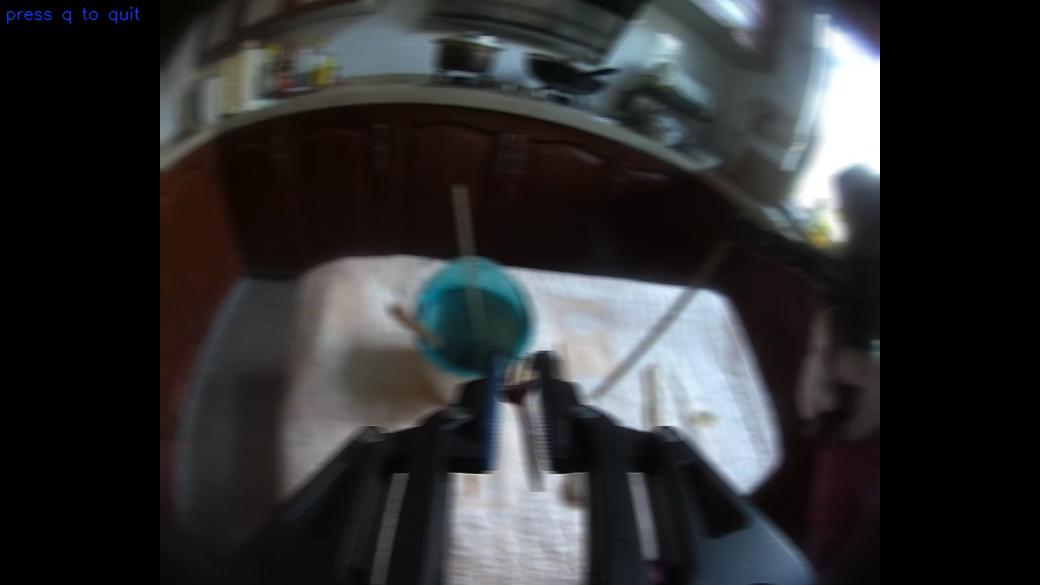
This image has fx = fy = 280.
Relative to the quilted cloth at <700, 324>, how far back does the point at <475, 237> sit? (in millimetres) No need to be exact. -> 515 mm
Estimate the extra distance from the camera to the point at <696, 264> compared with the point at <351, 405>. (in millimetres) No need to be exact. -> 719 mm
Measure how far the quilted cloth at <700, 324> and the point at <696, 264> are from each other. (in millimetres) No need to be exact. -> 638 mm
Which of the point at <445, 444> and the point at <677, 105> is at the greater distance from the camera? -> the point at <677, 105>
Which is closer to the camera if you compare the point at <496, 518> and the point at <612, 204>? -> the point at <496, 518>
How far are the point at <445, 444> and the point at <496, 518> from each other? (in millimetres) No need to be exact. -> 257 mm
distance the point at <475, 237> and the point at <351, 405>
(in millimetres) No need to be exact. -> 826 mm
